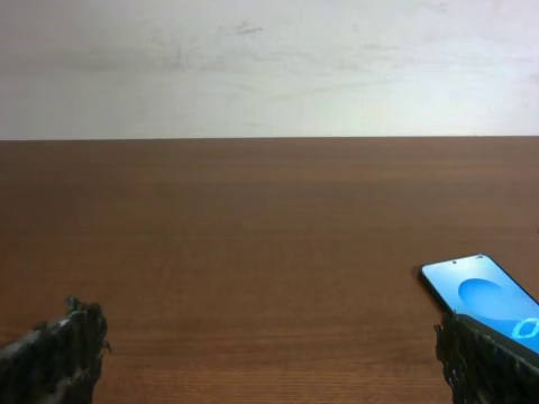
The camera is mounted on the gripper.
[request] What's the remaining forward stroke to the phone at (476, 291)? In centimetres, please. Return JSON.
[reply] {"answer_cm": 18.4}
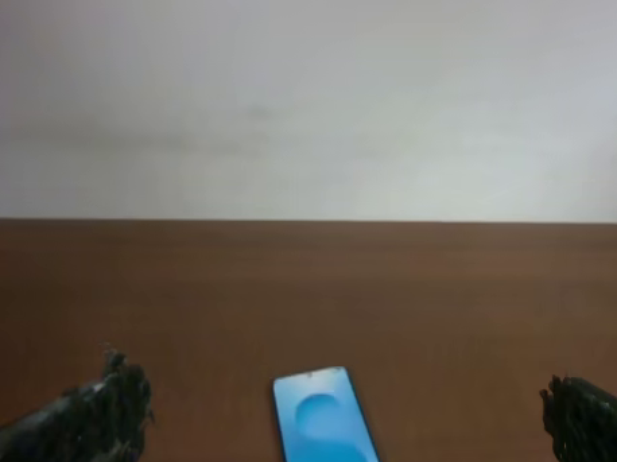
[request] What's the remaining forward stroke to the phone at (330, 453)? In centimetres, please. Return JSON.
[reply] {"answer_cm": 17.7}
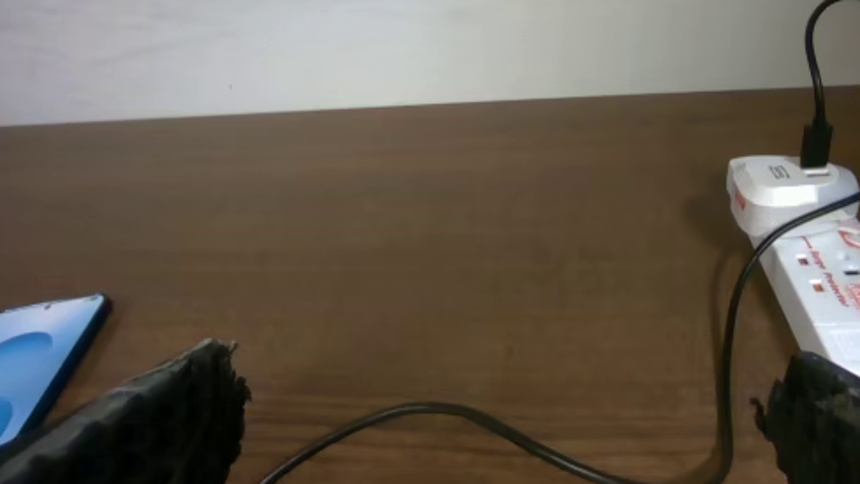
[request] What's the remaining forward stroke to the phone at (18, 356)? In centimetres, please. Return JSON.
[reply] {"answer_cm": 18.5}
